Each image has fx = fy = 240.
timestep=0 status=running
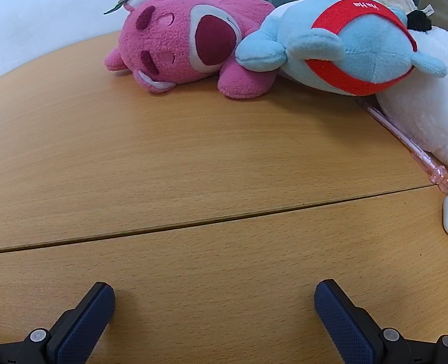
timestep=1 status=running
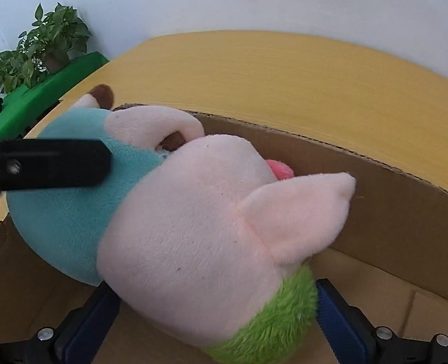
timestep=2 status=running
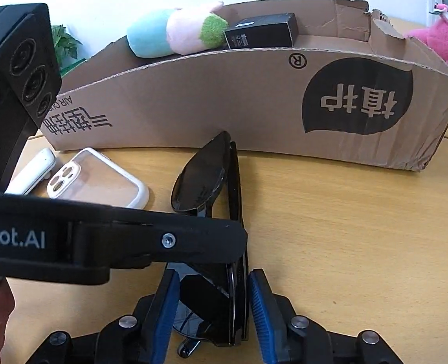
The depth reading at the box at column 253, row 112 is 156mm.
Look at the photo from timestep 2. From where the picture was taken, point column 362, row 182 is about 149mm away.
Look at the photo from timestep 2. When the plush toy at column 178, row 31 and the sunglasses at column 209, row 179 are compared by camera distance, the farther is the plush toy.
